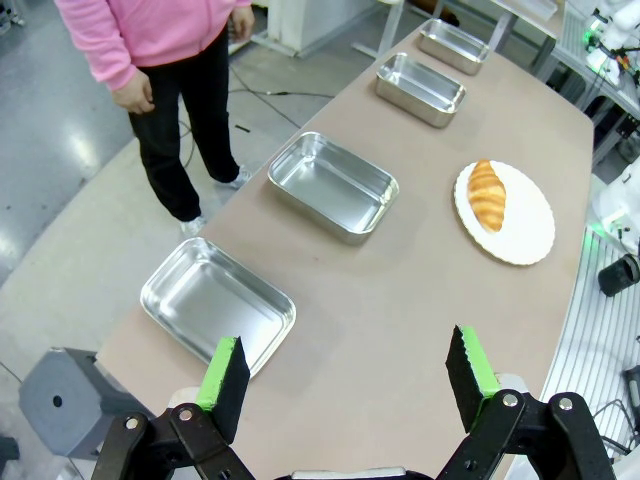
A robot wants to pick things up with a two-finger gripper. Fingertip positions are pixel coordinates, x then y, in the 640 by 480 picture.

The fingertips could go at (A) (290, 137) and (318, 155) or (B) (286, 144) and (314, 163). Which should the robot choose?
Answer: B

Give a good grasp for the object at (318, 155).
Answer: [[360, 222], [379, 240]]

